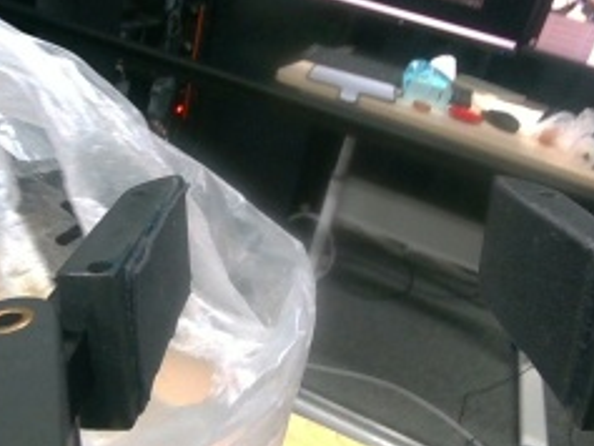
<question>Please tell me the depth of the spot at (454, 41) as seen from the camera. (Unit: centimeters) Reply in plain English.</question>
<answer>From the viewpoint of this photo, the spot at (454, 41) is 141 centimeters away.</answer>
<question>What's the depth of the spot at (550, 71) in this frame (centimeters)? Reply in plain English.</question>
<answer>The camera sees the spot at (550, 71) at a depth of 136 centimeters.</answer>
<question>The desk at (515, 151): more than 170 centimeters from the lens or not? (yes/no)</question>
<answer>no</answer>
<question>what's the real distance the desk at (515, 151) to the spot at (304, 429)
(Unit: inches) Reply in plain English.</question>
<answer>The spot at (304, 429) lies at a distance from the desk at (515, 151) of about 31 inches.</answer>
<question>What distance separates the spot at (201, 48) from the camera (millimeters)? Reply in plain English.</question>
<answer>The spot at (201, 48) is at a depth of 1976 millimeters.</answer>
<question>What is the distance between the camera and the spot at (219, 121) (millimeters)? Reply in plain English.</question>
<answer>The spot at (219, 121) is at a depth of 1963 millimeters.</answer>
